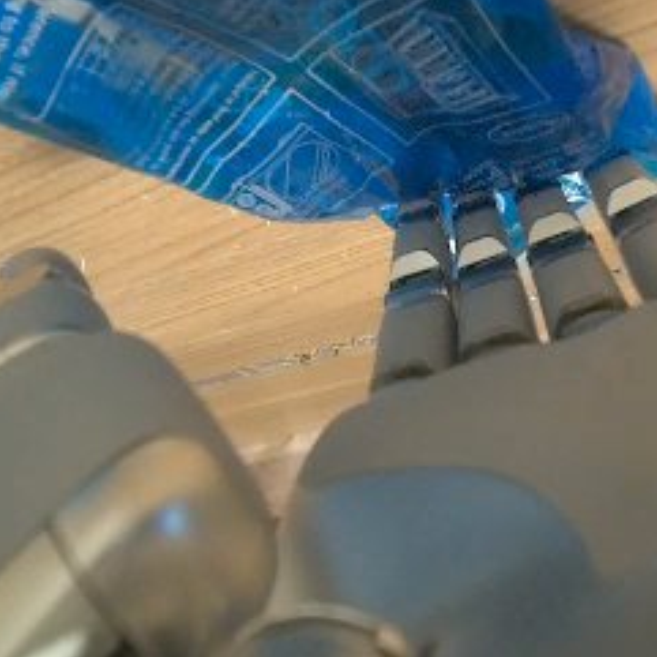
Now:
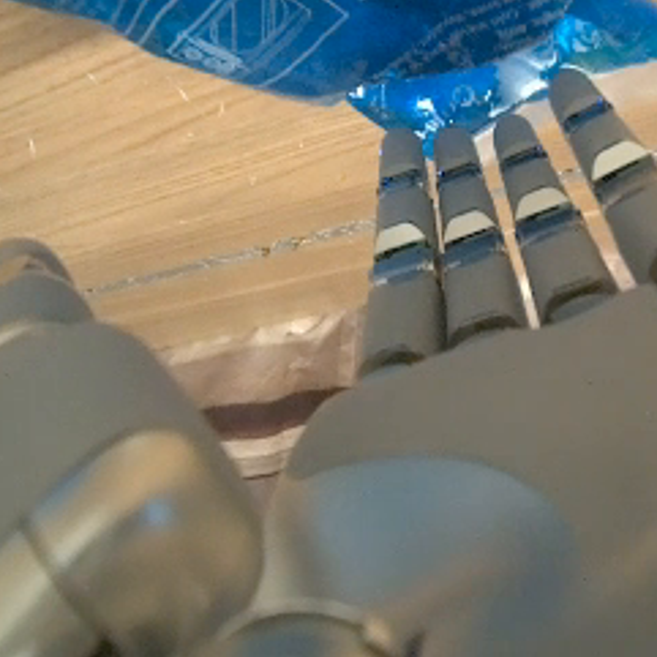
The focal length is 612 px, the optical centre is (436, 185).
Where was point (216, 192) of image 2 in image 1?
[258, 302]
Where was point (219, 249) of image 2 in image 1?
[258, 357]
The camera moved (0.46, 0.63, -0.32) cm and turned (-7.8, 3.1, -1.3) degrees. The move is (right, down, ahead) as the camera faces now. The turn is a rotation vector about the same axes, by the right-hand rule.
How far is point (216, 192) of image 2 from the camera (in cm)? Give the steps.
Match in image 1: (258, 302)
Lens distortion: small, but non-square pixels can throw off triangulation
Depth ≈ 29.1 cm
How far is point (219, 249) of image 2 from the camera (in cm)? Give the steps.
Match in image 1: (258, 357)
Lens distortion: small, but non-square pixels can throw off triangulation
Depth ≈ 37.8 cm
